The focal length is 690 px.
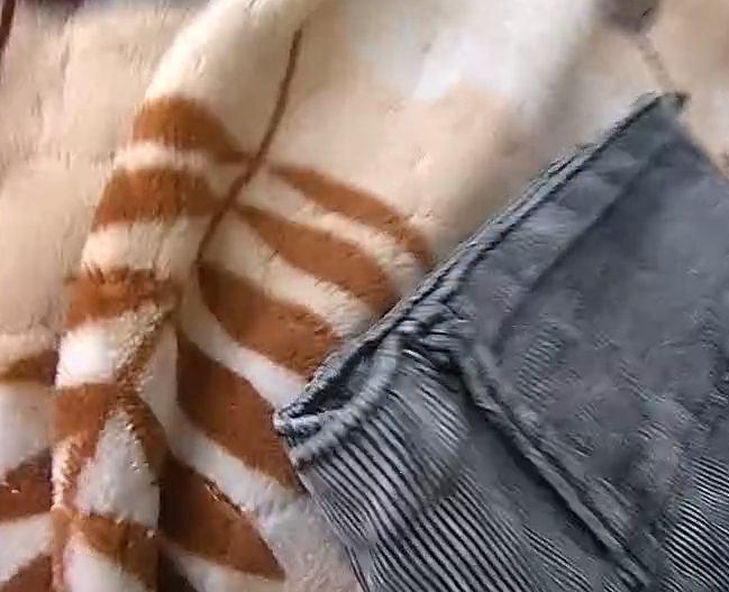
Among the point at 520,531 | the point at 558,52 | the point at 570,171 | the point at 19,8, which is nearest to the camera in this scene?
the point at 520,531

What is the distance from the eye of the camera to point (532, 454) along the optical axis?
113 mm

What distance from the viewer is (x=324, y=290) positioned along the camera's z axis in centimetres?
13.2

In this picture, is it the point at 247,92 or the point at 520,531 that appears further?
the point at 247,92

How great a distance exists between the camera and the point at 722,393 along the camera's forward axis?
0.140 meters

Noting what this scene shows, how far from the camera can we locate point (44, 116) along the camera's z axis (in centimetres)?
12.5

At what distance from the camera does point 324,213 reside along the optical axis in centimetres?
14.0

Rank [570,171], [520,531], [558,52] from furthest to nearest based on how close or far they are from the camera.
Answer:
[558,52], [570,171], [520,531]

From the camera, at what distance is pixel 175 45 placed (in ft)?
0.415

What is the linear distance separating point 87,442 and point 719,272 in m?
0.146

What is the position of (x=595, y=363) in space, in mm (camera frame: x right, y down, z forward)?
(46, 13, 130)

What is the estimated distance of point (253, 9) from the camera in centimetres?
13.5

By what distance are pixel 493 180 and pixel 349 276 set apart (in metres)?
0.050

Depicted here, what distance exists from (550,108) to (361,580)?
13.7 cm

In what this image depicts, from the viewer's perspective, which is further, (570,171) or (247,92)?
(570,171)

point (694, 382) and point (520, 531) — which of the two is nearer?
point (520, 531)

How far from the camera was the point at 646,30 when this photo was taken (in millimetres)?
247

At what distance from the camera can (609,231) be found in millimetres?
151

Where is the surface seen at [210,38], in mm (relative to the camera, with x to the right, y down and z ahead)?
(-32, -51, 128)

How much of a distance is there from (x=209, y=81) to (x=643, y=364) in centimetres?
10.5

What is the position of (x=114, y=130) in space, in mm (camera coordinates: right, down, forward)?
(-50, -33, 127)

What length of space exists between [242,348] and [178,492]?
0.091 feet

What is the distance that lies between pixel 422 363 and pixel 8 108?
9.7cm
